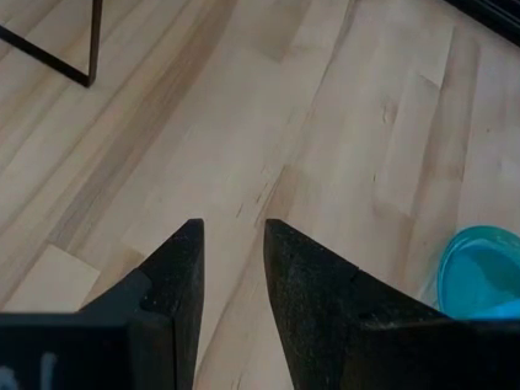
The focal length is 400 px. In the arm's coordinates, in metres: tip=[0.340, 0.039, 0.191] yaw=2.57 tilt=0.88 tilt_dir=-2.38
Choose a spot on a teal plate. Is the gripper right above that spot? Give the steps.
Teal plate: pixel (498, 281)
Where the gripper would land: (139, 331)
Error right in the picture ≈ 0.342 m
Error up in the picture ≈ 0.056 m
Picture right, in the arm's axes = (cos(yaw), sin(yaw)) = (cos(2.57), sin(2.57)) = (-0.841, 0.541)
Picture up, in the arm's axes = (-sin(yaw), cos(yaw)) = (-0.541, -0.841)
Move = error right × picture right + error up × picture up = 0.342 × (-0.841, 0.541) + 0.056 × (-0.541, -0.841) = (-0.318, 0.138) m
Target = tip + move = (0.340, 0.039) + (-0.318, 0.138) = (0.022, 0.177) m
Length of the move = √((-0.318)² + 0.138²) = 0.347 m
Lined up (within 0.02 m)? 0.347 ≥ 0.02, so no
